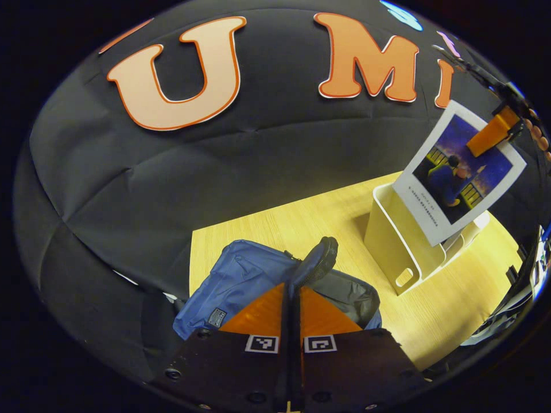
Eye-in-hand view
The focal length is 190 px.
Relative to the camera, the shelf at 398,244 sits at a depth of 315 millimeters.
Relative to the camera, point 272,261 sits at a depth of 398 millimeters.
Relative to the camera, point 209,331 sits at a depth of 65 millimeters.
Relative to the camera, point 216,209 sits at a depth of 603 millimeters.
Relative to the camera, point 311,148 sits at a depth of 490 millimeters.
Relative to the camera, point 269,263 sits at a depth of 394 millimeters.
